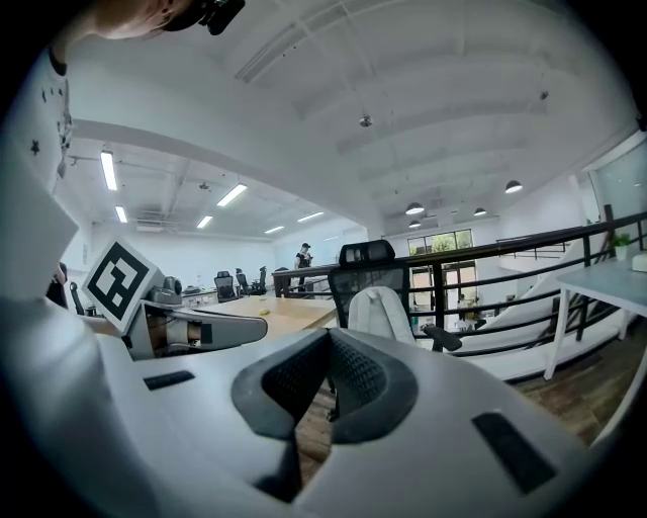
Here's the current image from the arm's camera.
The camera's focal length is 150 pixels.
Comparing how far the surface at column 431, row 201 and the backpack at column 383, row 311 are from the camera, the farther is the surface at column 431, row 201.
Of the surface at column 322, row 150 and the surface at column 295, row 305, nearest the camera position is the surface at column 295, row 305.
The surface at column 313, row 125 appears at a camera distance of 8.2 feet.
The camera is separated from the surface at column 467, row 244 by 16.6 feet.
